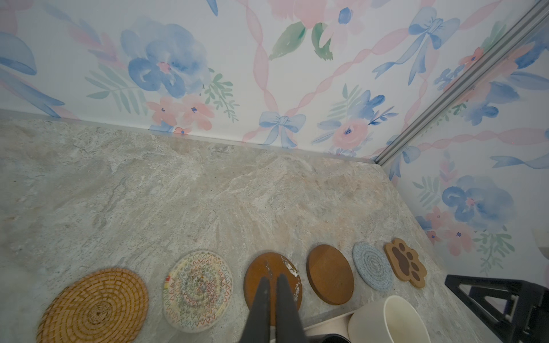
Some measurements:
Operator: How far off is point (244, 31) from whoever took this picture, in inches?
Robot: 14.8 inches.
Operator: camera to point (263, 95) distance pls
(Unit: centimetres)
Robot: 48.4 centimetres.
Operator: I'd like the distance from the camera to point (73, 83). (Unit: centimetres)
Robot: 36.7 centimetres.
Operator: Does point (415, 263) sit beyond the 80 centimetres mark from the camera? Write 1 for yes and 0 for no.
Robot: 0
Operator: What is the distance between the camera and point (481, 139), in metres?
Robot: 0.562 metres.
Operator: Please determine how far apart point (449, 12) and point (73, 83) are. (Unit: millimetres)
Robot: 812 millimetres.
